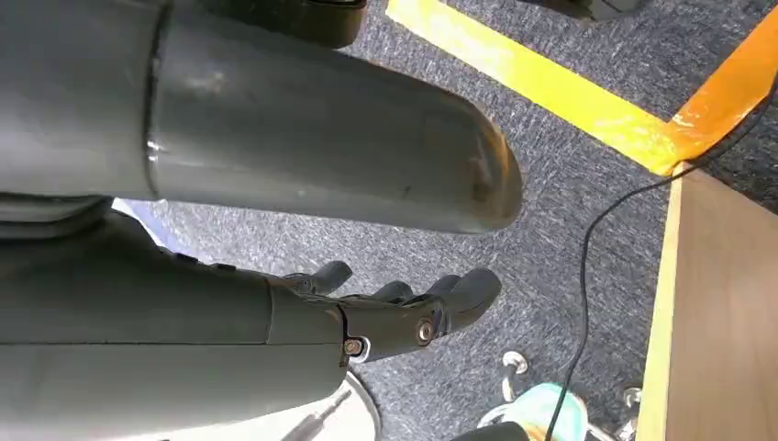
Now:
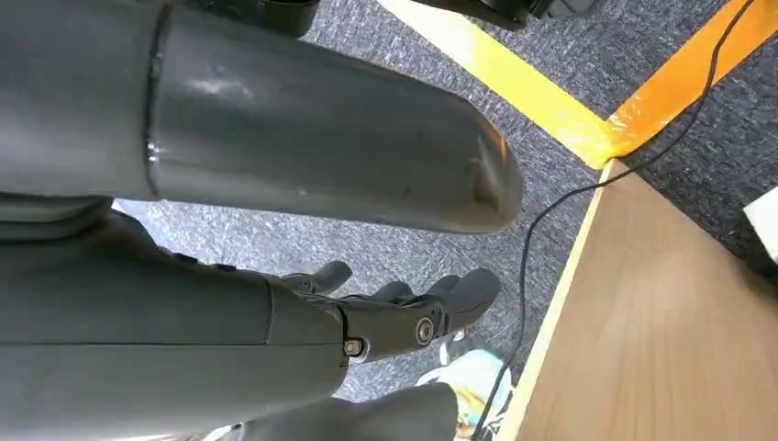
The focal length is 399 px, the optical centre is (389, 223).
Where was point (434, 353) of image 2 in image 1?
[495, 388]
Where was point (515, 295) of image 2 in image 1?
[580, 319]
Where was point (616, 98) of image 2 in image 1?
[679, 97]
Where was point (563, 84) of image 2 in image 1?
[615, 88]
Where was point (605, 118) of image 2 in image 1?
[668, 120]
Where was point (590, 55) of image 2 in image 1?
[642, 54]
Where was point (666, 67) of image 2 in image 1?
[735, 56]
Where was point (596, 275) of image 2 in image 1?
[700, 291]
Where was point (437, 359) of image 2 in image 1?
[499, 395]
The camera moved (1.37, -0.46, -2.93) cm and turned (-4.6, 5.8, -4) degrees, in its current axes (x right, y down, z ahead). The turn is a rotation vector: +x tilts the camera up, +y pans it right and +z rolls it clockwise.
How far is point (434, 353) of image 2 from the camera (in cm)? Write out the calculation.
In image 1: (495, 388)
Lens distortion: small
Without the rotation = (495, 388) rotated by (4.6, -5.8, 4) degrees = (440, 354)
Shift in x = 440 - 434 = 6 px, too small to triangulate
Depth by eye ≈ 100.6 cm
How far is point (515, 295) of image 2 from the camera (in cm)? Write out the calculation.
In image 1: (580, 319)
Lens distortion: small
Without the rotation = (580, 319) rotated by (4.6, -5.8, 4) degrees = (524, 293)
Shift in x = 524 - 515 = 9 px, too small to triangulate
Depth by eye ≈ 83.4 cm
